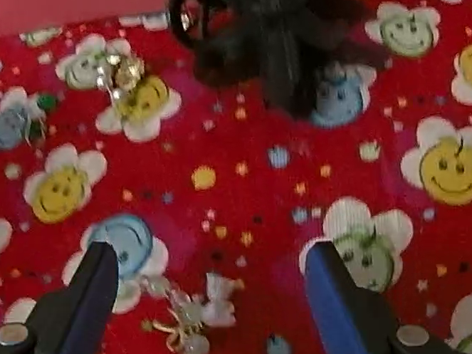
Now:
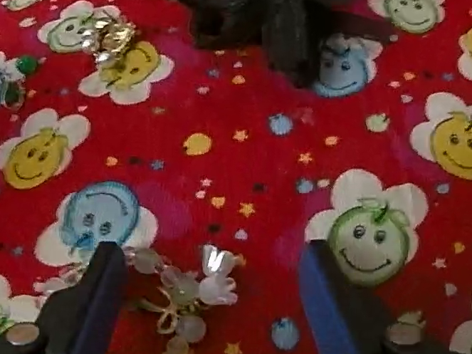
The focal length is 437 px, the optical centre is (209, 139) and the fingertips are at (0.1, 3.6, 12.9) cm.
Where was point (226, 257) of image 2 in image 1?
[226, 283]
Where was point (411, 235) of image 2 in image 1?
[396, 259]
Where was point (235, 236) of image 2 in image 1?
[235, 263]
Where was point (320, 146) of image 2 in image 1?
[314, 176]
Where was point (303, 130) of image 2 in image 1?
[299, 161]
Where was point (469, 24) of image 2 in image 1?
[464, 44]
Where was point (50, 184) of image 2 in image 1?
[74, 217]
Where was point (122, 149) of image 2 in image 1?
[136, 184]
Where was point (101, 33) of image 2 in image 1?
[113, 70]
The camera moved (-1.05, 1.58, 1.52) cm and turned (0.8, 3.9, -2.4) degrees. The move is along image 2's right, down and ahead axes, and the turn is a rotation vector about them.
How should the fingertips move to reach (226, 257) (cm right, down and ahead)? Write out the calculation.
Match in image 1: (226, 283)
Lens distortion: small
With the camera's turn undone = (226, 283) rotated by (-0.8, -3.9, 2.4) degrees = (190, 290)
Disparity in x = 190 - 226 = -36 px
Pixels from centre = 190 - 209 = -19 px
Depth = (focal length × move right - pixels from centre × move ahead) / disparity = (437 × (-1.05) - (-19) × 1.52) / (-36) = (-458.85 - (-28.88)) / (-36) = -429.97 / (-36) = 11.9 cm
Right of the camera = (x - centre x) × depth / focal length = (226 - 209) × 11.9 / 437 = 0.5 cm
Down from the camera = (y - centre y) × depth / focal length = (257 - 139) × 11.9 / 437 = 3.2 cm
From the fingertips = (right, down, depth) - fingertips = (0.5, 3.2, 11.9) - (0.1, 3.6, 12.9) = (0.4, -0.4, -1.0) cm
Is that point where the fingertips would close? yes
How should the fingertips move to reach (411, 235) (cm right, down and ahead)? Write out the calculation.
Match in image 1: (396, 259)
Lens distortion: noticeable, but triangulation still works here
With the camera's turn undone = (396, 259) rotated by (-0.8, -3.9, 2.4) degrees = (357, 269)
Disparity in x = 357 - 411 = -54 px
Pixels from centre = 357 - 209 = 148 px
Depth = (focal length × move right - pixels from centre × move ahead) / disparity = (437 × (-1.05) - 148 × 1.52) / (-54) = (-458.85 - 224.96) / (-54) = -683.81 / (-54) = 12.7 cm
Right of the camera ≈ 6.4 cm
Down from the camera ≈ 3.1 cm
From the fingertips = (right, down, depth) - fingertips = (6.4, 3.1, 12.7) - (0.1, 3.6, 12.9) = (6.3, -0.5, -0.2) cm
Is that point where the fingertips would close? no
